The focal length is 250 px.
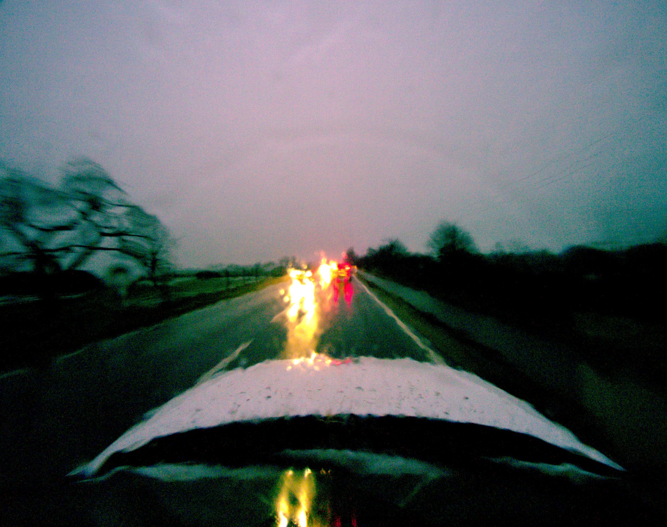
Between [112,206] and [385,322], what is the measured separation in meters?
15.8

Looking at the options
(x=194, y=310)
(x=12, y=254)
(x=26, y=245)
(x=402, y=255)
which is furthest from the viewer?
(x=402, y=255)

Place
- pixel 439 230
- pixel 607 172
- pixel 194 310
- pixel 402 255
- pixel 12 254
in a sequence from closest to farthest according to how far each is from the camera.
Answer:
pixel 607 172 → pixel 194 310 → pixel 12 254 → pixel 439 230 → pixel 402 255

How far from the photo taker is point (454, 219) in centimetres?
2469

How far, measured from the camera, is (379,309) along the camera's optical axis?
834 centimetres

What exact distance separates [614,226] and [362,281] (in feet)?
55.3

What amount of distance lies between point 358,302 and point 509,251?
6571 millimetres

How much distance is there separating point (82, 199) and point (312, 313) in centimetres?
1340

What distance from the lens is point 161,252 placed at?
33106 mm

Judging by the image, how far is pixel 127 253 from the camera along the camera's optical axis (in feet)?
50.6

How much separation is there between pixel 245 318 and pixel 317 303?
9.62ft

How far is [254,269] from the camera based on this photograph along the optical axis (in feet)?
93.1

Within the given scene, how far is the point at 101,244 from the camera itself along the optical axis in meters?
14.5

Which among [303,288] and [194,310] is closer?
[194,310]

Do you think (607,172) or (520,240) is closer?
(607,172)

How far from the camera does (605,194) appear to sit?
5718 mm

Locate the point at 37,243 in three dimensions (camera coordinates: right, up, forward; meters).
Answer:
(-16.62, 1.01, 13.81)

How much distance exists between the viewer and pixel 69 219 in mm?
14193

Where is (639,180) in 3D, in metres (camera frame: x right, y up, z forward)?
(6.45, 1.73, 5.34)

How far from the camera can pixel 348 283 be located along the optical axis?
69.8 ft

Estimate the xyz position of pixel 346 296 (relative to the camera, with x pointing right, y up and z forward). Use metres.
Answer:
(0.71, -2.86, 20.94)

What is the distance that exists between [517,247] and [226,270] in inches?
785
